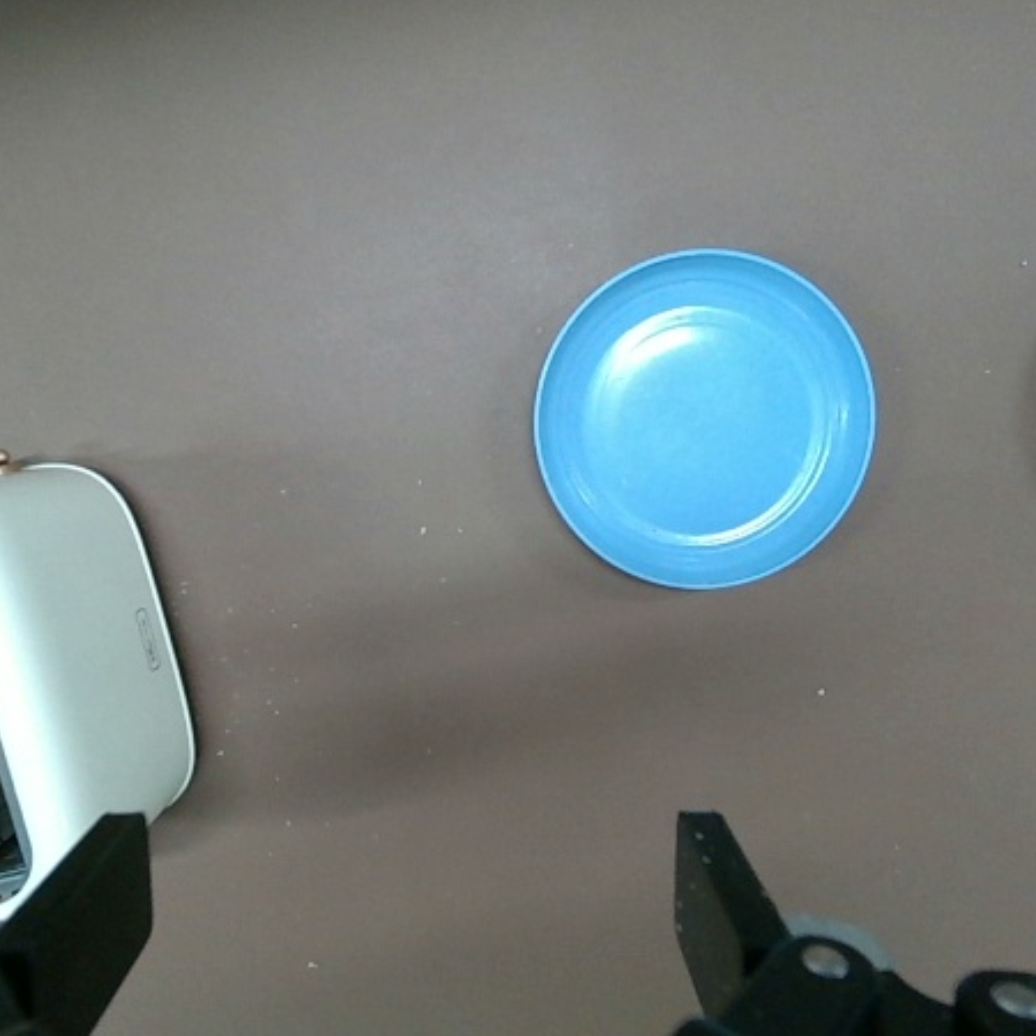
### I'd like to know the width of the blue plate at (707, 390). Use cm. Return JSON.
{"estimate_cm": 19.6}

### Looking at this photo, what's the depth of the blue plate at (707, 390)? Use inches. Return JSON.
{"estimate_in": 21.0}

